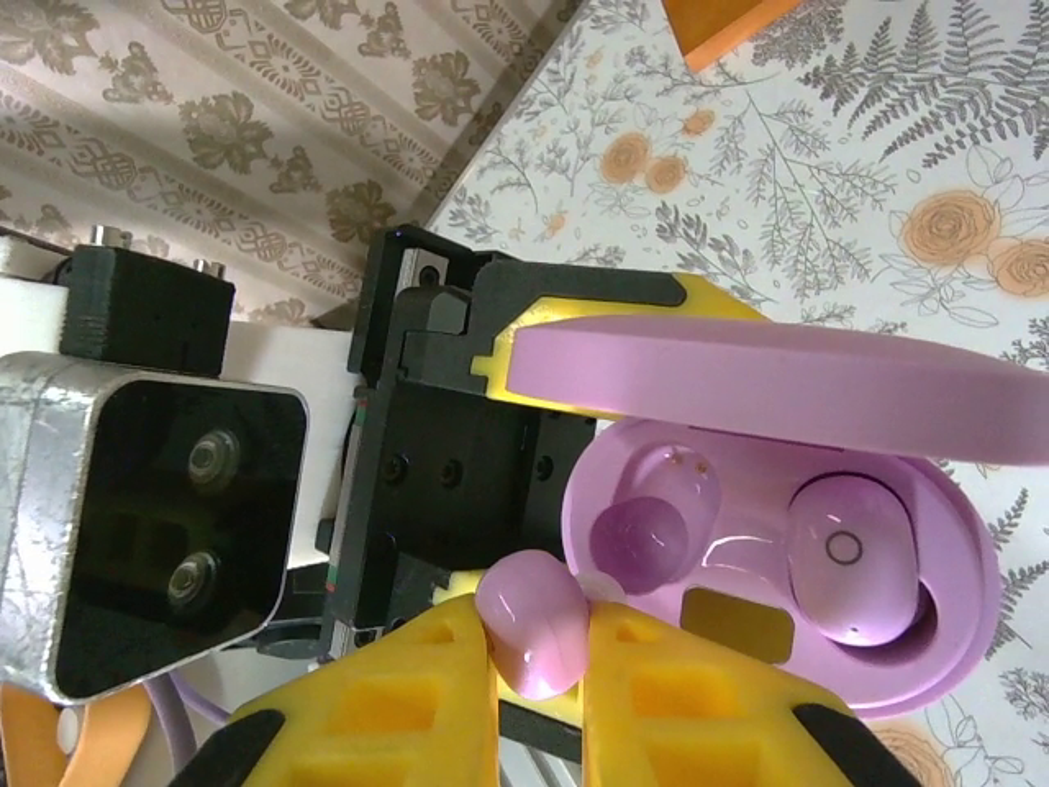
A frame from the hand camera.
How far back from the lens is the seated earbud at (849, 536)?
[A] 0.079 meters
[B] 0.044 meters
[A]
